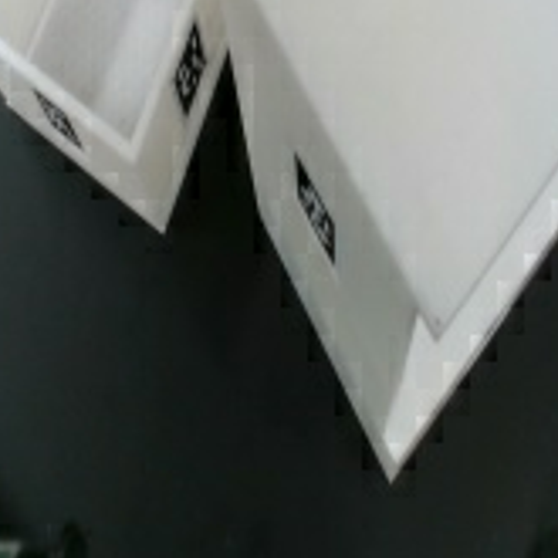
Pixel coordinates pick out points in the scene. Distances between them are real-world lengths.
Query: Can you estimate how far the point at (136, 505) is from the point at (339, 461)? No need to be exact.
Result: 0.09 m
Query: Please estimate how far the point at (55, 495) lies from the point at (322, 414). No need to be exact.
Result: 0.13 m
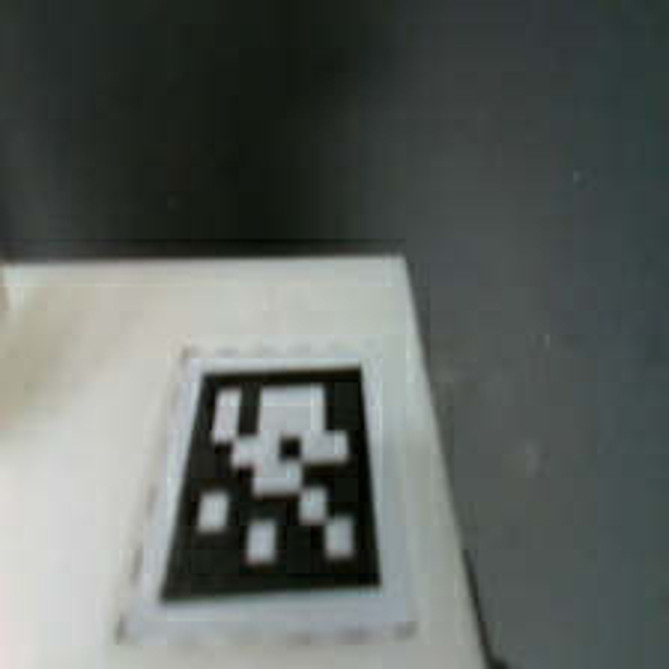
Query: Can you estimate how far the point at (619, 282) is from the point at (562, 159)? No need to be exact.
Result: 0.03 m
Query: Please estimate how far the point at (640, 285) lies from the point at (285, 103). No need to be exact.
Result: 0.10 m
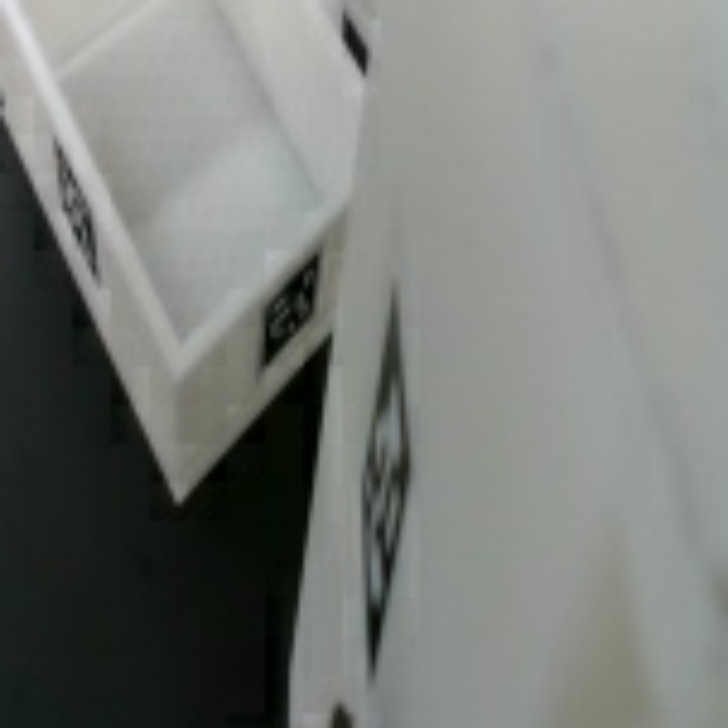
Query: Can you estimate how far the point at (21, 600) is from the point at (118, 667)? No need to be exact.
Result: 0.03 m
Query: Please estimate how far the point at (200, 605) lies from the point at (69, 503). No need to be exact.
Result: 0.04 m
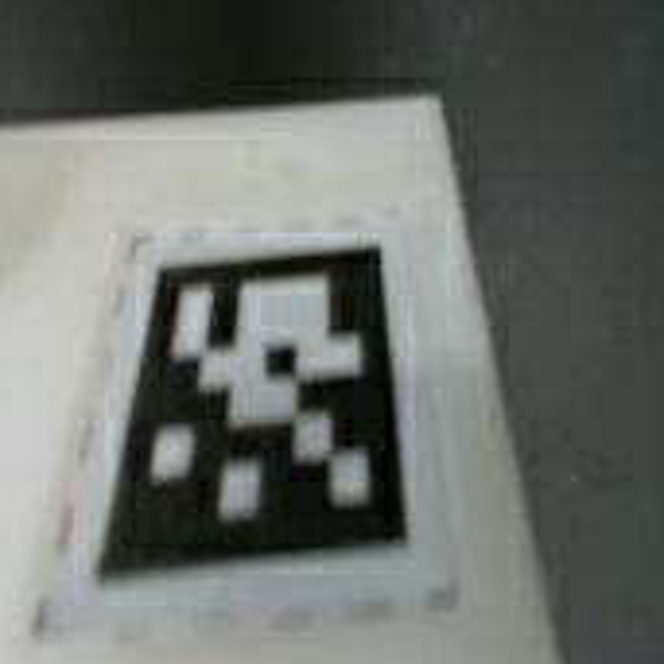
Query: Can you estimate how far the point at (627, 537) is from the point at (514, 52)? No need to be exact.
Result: 0.09 m
